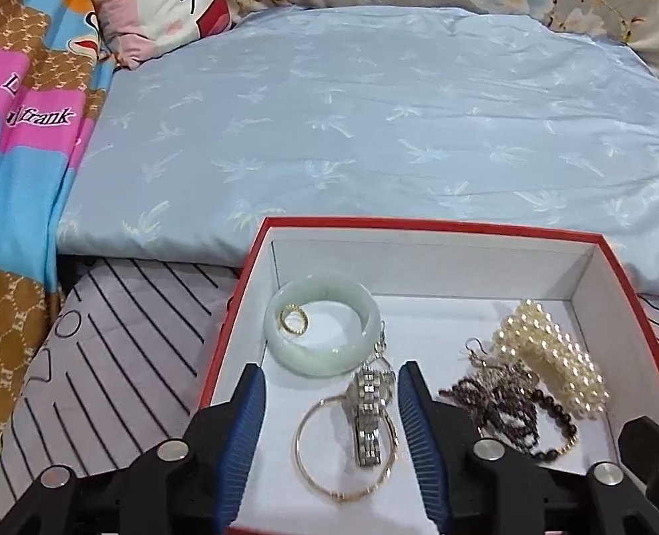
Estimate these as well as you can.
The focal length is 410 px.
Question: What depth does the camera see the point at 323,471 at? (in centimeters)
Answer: 20 centimeters

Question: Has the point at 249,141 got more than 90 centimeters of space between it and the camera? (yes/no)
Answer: no

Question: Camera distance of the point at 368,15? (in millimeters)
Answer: 785 millimeters

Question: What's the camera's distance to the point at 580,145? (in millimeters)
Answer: 394 millimeters

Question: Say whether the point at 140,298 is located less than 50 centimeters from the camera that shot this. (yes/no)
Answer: yes

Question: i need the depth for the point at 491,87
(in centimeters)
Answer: 51 centimeters

